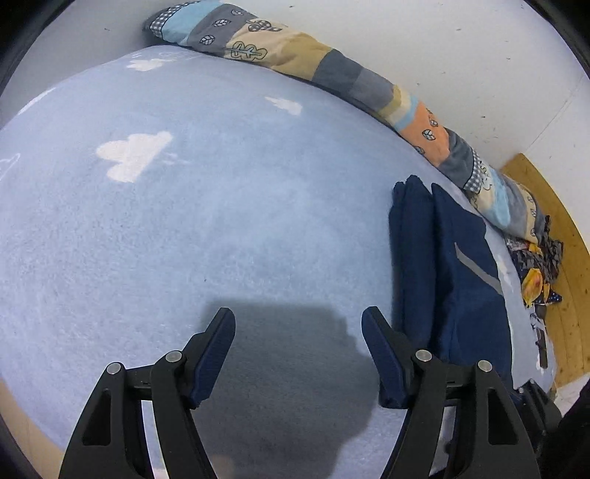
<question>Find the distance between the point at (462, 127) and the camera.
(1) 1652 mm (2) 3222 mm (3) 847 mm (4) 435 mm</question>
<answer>4</answer>
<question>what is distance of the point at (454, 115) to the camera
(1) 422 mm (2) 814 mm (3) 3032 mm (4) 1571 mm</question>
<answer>1</answer>
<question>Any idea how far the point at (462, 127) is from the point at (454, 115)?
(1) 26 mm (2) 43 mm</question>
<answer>2</answer>
